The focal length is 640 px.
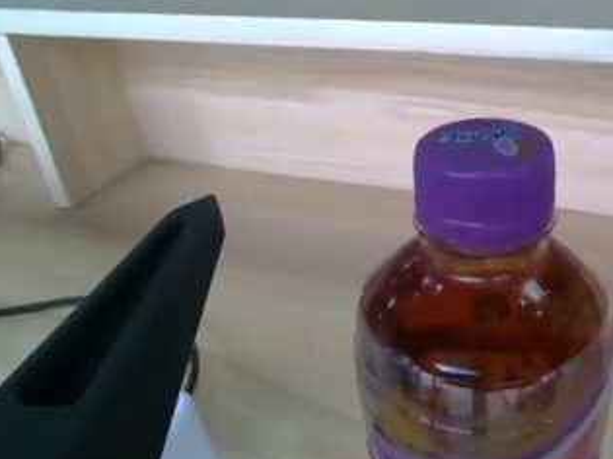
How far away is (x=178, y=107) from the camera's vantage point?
57.5 centimetres

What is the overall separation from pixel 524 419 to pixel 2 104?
0.675m

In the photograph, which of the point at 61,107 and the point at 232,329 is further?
the point at 61,107

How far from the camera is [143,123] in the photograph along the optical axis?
612 millimetres

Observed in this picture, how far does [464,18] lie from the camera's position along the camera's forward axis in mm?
332

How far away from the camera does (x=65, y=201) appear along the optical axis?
58.5cm

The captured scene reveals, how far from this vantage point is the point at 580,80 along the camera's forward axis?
1.243ft

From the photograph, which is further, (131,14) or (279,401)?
(131,14)

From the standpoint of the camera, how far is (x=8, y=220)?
0.590 m

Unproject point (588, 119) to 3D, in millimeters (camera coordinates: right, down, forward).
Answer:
(182, -72, 389)

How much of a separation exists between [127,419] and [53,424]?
0.036 feet

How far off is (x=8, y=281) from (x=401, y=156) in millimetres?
301

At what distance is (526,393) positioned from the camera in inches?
5.22

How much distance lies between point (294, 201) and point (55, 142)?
20.1 centimetres

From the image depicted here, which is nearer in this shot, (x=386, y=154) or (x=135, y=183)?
(x=386, y=154)

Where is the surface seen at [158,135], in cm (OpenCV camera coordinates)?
(-12.9, -8.5, 60.8)

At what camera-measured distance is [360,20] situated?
0.352 metres

